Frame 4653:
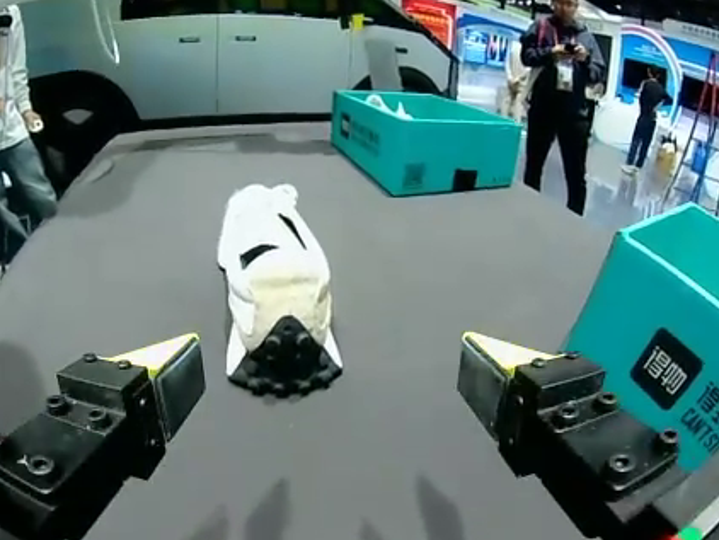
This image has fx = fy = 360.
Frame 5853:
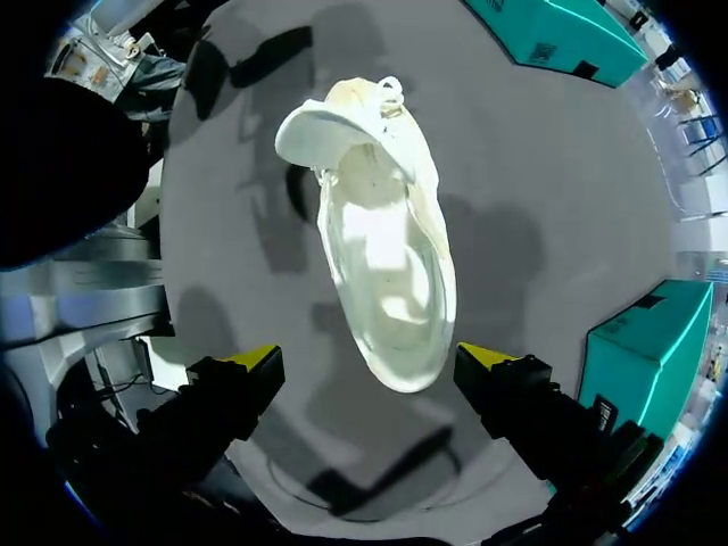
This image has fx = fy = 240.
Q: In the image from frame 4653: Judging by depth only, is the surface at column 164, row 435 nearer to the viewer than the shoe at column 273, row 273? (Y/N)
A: Y.
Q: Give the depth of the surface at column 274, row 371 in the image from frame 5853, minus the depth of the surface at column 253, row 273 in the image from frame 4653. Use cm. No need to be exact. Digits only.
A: -13
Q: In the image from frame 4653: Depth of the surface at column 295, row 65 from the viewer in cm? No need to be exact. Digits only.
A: 237
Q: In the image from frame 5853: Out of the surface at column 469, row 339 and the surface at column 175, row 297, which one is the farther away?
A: surface at column 175, row 297
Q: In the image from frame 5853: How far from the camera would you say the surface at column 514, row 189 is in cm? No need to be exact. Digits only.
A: 23
